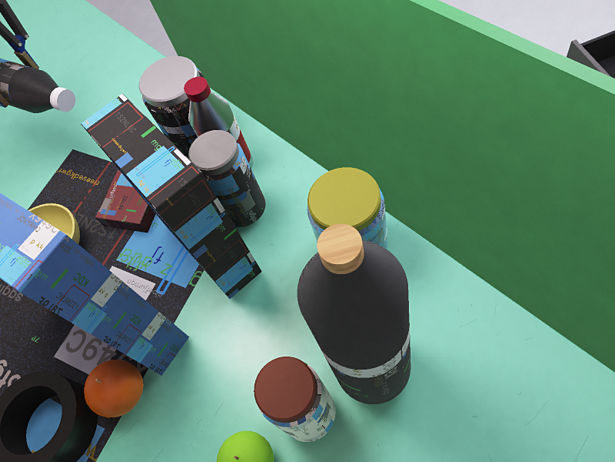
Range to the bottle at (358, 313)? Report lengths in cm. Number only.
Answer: 38
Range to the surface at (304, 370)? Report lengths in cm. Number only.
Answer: 50
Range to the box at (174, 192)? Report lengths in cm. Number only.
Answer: 50
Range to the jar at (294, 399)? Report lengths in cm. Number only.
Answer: 49
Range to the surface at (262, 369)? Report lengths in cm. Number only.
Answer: 51
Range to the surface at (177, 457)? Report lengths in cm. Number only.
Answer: 61
